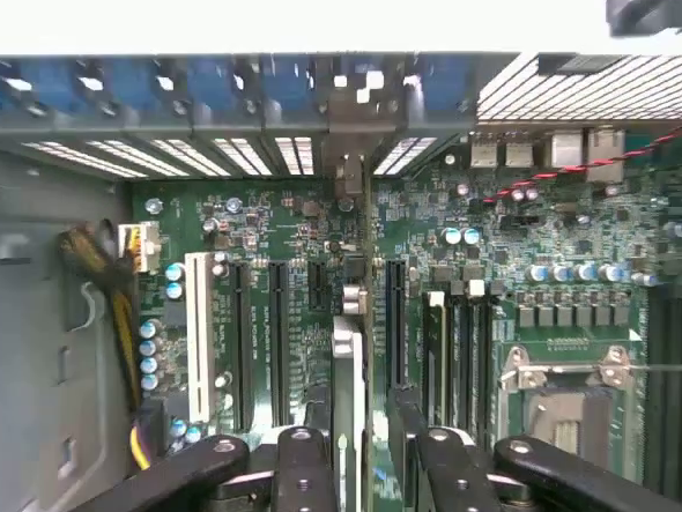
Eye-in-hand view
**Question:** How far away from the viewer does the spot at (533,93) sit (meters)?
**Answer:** 0.170

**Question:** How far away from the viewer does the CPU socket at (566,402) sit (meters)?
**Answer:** 0.249

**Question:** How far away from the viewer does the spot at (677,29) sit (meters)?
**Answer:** 0.094

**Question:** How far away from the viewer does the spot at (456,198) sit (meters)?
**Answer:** 0.244

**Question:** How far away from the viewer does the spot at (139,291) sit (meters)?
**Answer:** 0.238

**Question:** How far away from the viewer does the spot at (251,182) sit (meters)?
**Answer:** 0.240

